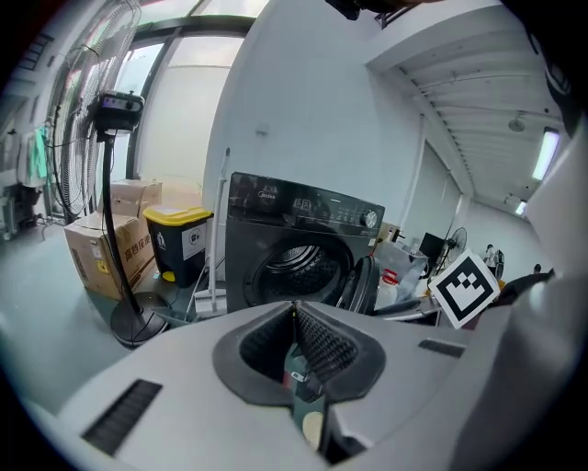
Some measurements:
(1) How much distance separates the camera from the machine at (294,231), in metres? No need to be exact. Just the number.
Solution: 0.45
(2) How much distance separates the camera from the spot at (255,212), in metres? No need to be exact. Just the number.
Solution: 0.41
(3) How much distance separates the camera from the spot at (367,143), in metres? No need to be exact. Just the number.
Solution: 1.25
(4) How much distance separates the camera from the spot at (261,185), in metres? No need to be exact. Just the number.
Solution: 0.38
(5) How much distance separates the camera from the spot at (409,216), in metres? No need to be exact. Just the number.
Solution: 2.03
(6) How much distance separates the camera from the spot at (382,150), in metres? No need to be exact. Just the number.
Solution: 1.32
